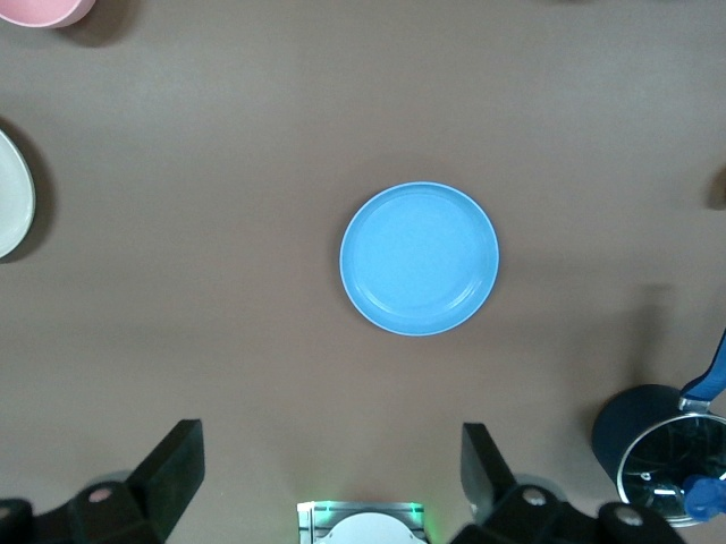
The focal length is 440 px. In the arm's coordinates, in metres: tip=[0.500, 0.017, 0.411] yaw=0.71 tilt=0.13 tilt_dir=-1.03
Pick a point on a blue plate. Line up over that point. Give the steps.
Blue plate: pixel (420, 249)
Where the gripper would land: (361, 243)
Error right in the picture ≈ 0.077 m
Error up in the picture ≈ -0.009 m
Picture right, in the arm's axes = (cos(yaw), sin(yaw)) = (cos(0.71), sin(0.71)) = (0.758, 0.652)
Picture up, in the arm's axes = (-sin(yaw), cos(yaw)) = (-0.652, 0.758)
Move = error right × picture right + error up × picture up = 0.077 × (0.758, 0.652) + (-0.009) × (-0.652, 0.758) = (0.064, 0.043) m
Goal = tip + move = (0.500, 0.017) + (0.064, 0.043) = (0.564, 0.060) m
Distance to move = √(0.064² + 0.043²) = 0.077 m
Lined up already (within 0.02 m)? 0.077 ≥ 0.02, so no
